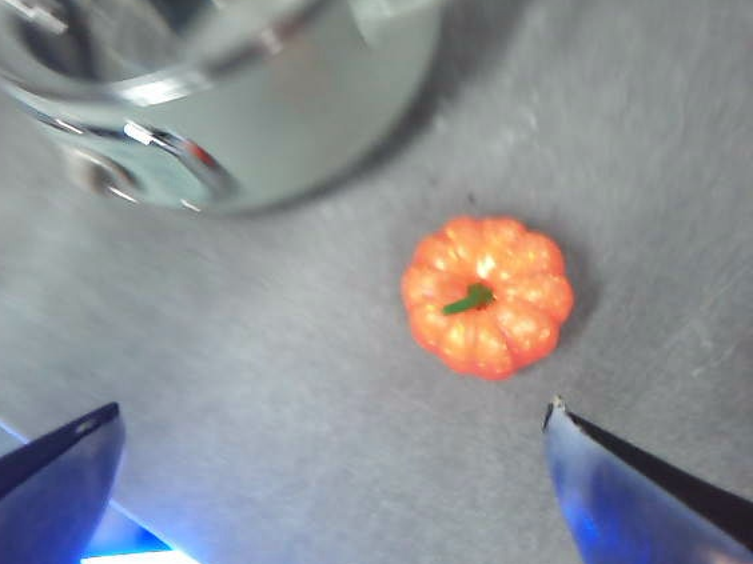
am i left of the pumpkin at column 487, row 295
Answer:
Yes.
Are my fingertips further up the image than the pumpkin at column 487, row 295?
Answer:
No.
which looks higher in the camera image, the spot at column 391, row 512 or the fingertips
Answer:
The fingertips.
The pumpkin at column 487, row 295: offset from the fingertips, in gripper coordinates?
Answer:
Right by 7.1 cm, down by 2.6 cm and forward by 14.8 cm.
